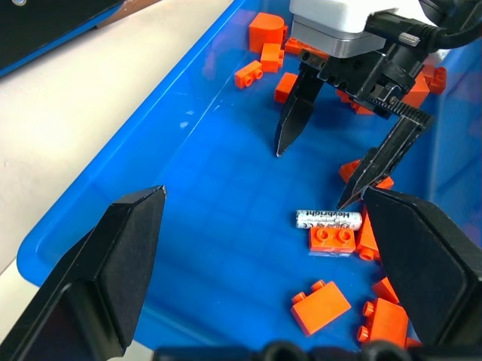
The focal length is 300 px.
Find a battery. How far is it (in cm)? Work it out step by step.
Pixel: (327, 219)
Opposite edges: (296, 218), (360, 221)
Apparent span = √((360 − 296)² + (221 − 218)²) = 64 px
True span ≈ 4.2 cm
Depth = focal length × true span ÷ apparent span = 300 × 4.2 ÷ 64 = 19.7 cm
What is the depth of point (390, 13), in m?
0.147
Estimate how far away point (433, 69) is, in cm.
28.2
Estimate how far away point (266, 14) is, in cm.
30.8
